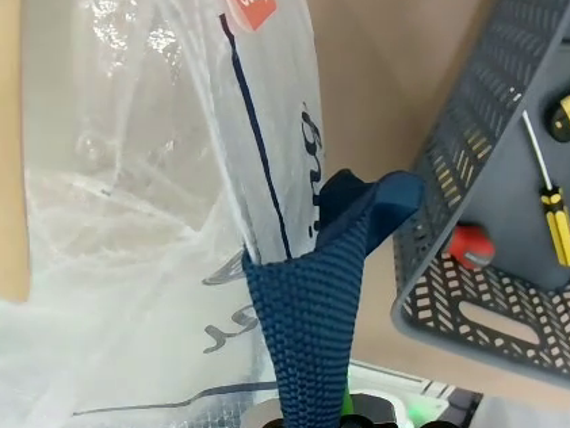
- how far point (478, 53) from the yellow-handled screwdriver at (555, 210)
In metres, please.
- Roughly 0.153 metres.
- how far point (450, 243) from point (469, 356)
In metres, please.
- Roughly 0.105 metres.
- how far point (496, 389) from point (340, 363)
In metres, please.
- Roughly 0.469 metres.
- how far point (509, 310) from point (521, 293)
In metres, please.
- Roughly 0.036 metres.
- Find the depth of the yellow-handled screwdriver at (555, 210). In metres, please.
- 0.376 metres.
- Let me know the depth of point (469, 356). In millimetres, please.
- Its depth is about 339 millimetres.
